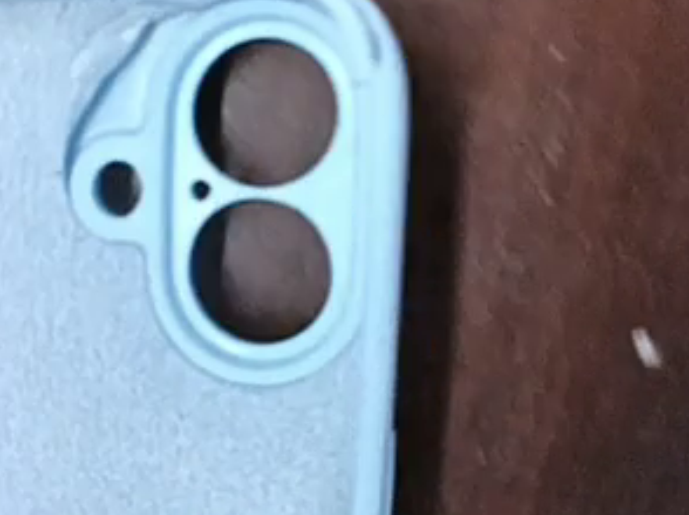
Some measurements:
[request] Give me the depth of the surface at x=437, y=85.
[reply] The surface at x=437, y=85 appears at a camera distance of 0.089 m.
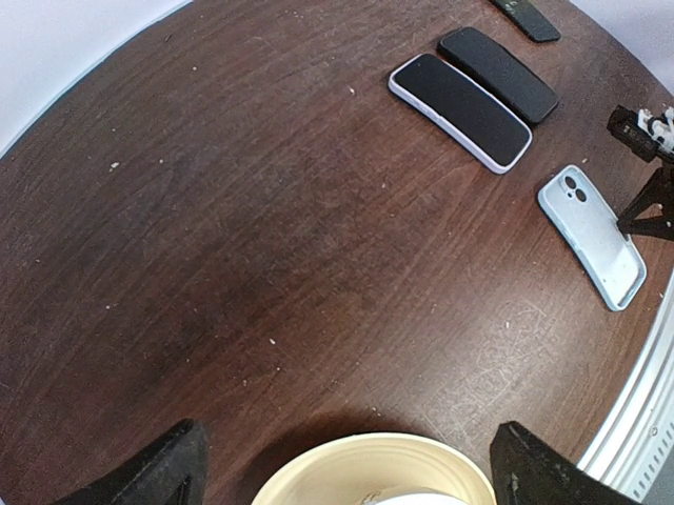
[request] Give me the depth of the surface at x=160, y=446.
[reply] The surface at x=160, y=446 appears at a camera distance of 0.072 m.
